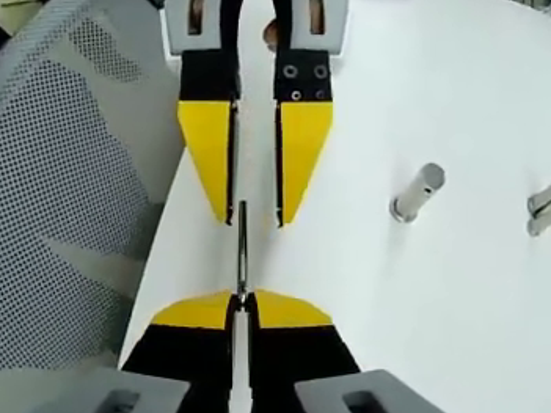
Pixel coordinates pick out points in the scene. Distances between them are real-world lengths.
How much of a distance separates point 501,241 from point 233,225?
243 millimetres

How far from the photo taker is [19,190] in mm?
186

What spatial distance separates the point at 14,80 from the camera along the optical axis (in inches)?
6.61

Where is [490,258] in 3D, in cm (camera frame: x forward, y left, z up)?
(24.9, -19.2, -5.4)

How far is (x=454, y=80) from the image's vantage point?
32.0 cm

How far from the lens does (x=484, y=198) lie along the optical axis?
0.269 m

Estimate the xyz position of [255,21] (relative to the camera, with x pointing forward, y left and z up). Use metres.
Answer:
(0.355, 0.020, 0.221)

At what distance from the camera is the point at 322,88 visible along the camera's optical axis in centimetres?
12.3

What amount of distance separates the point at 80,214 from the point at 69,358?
0.128 metres

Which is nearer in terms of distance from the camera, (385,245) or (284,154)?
(284,154)

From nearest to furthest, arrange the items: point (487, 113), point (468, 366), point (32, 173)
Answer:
point (32, 173)
point (468, 366)
point (487, 113)

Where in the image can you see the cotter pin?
(240, 252)

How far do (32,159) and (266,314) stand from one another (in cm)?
20.4

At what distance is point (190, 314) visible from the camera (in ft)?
0.305

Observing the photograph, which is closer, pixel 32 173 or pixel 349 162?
pixel 32 173

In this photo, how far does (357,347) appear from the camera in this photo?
0.229 meters

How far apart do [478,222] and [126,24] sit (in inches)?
14.09

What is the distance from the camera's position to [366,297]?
24.3cm
